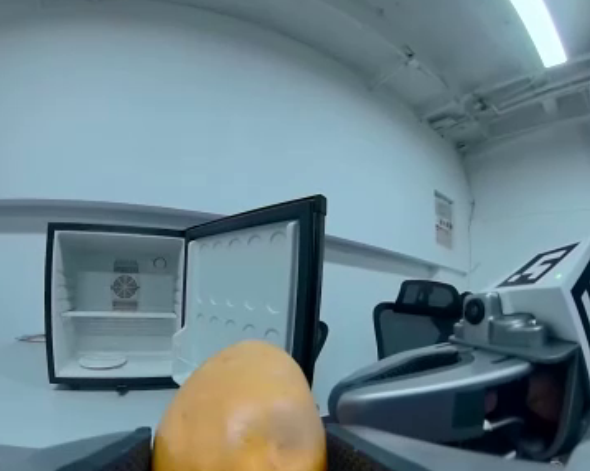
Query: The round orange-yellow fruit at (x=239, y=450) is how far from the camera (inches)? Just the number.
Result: 1.9
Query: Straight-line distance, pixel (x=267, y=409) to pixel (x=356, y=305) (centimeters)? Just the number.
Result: 197.2
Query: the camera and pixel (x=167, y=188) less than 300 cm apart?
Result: Yes.
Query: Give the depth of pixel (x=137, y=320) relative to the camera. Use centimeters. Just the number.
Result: 72.4
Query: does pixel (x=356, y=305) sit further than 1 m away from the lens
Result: Yes.
